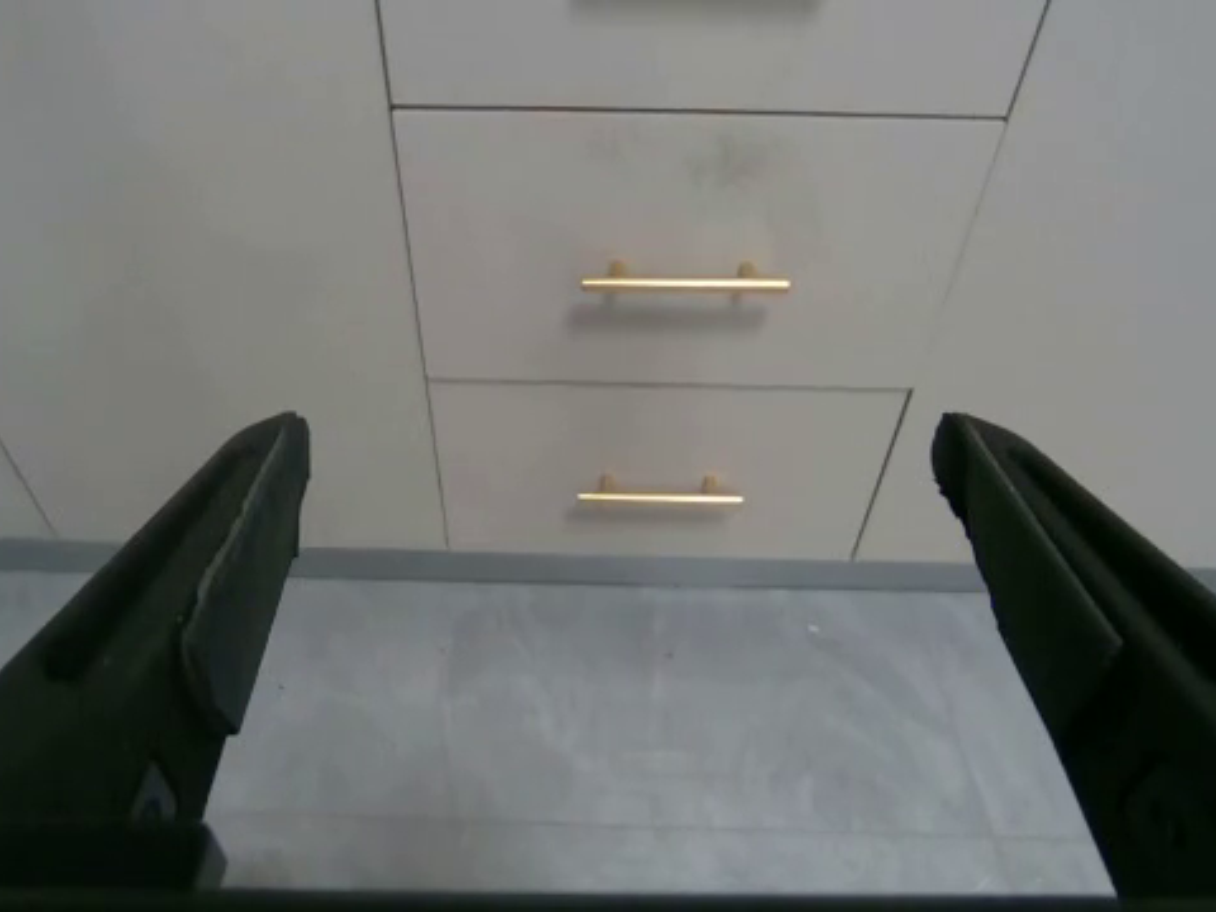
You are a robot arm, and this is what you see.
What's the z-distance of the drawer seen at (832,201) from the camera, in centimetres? About 59.9 cm from the camera.
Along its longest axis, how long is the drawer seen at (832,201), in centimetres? around 41.2 cm
